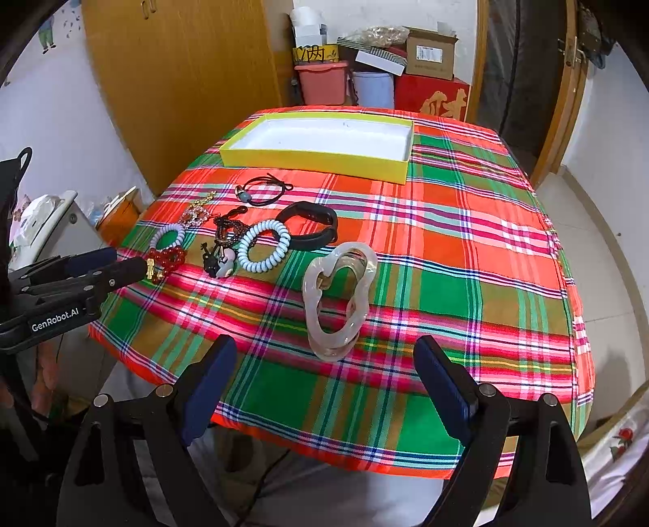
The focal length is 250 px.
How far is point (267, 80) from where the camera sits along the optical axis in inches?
25.65

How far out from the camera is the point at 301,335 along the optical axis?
18.5cm

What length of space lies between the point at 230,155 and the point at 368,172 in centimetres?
20.8

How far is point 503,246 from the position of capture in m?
0.215

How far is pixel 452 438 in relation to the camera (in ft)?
0.411

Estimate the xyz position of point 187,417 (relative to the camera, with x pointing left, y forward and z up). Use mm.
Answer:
(43, 60, -46)

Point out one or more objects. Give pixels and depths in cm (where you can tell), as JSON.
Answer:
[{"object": "yellow tray", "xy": [312, 160], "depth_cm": 29.6}, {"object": "plaid cloth", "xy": [446, 251], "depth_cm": 21.9}, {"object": "blue coil tie", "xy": [263, 251]}, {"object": "black band", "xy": [312, 226]}]

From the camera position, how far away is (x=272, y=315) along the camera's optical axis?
0.647ft

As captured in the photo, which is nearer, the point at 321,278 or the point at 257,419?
the point at 257,419

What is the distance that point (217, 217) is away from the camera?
0.846 feet

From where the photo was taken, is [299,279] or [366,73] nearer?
[299,279]

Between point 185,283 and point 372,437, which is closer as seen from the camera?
point 372,437

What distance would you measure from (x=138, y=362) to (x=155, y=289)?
8.5cm

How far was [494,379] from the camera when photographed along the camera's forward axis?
145 mm

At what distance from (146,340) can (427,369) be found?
0.234 meters

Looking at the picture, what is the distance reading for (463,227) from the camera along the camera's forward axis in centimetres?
23.4

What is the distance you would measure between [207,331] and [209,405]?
129 millimetres

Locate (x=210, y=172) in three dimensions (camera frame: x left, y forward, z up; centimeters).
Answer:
(18.0, 34.7, 15.9)
